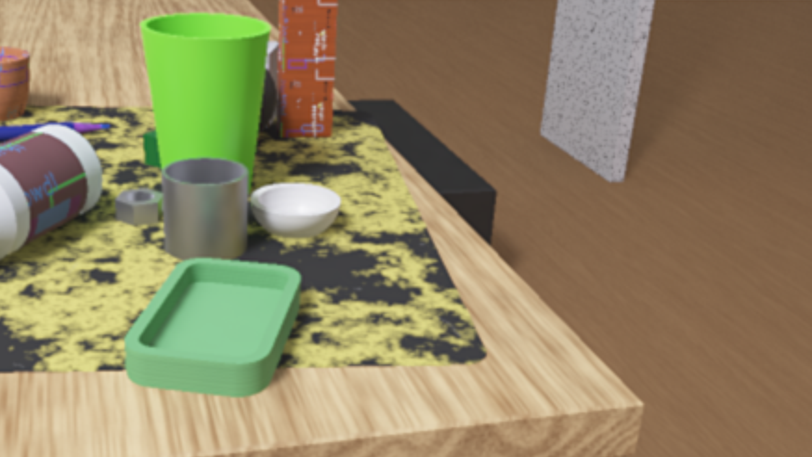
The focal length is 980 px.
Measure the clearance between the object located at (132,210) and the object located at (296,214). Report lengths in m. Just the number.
0.055
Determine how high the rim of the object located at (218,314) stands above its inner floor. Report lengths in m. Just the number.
0.011
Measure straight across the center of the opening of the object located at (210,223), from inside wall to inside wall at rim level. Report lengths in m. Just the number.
0.043
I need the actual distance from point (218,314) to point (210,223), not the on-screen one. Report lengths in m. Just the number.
0.074
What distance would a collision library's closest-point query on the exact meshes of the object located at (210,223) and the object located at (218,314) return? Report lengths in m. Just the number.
0.029
